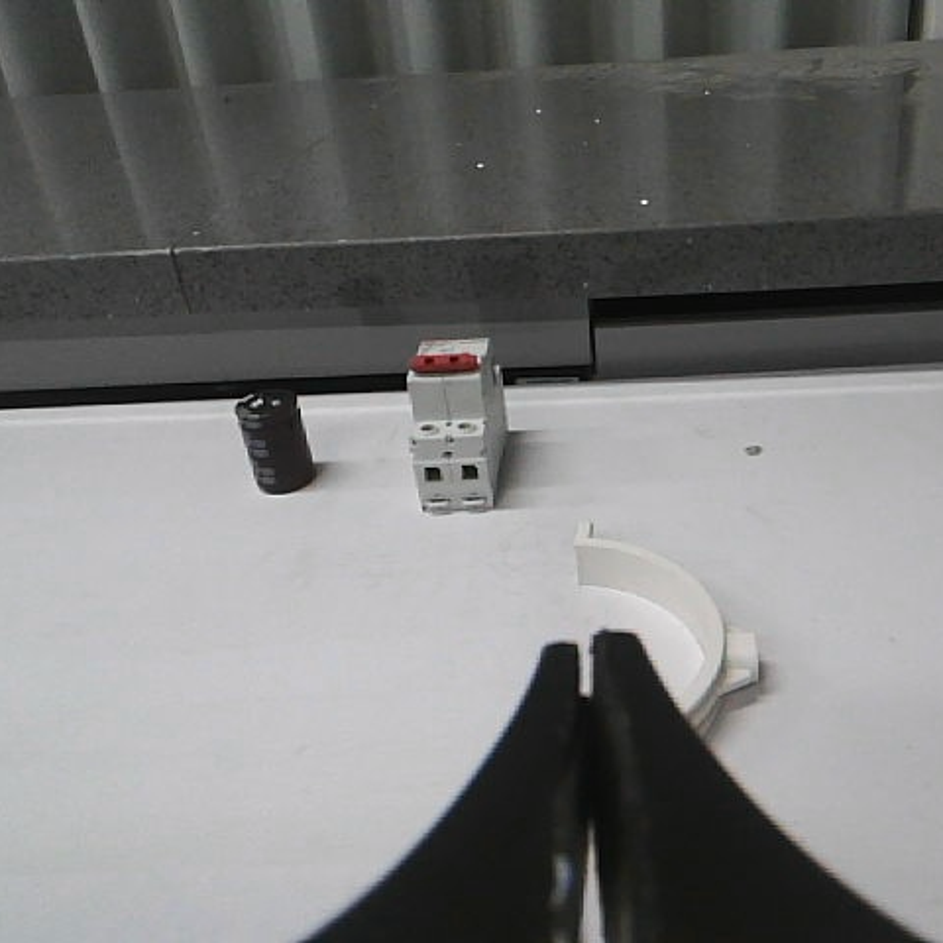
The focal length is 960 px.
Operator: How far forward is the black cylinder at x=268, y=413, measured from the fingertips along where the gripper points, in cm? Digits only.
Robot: 34.5
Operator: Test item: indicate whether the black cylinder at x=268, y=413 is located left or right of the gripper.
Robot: left
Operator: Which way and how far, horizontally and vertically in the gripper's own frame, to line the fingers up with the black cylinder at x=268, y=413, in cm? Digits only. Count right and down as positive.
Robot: -15.7, 7.7
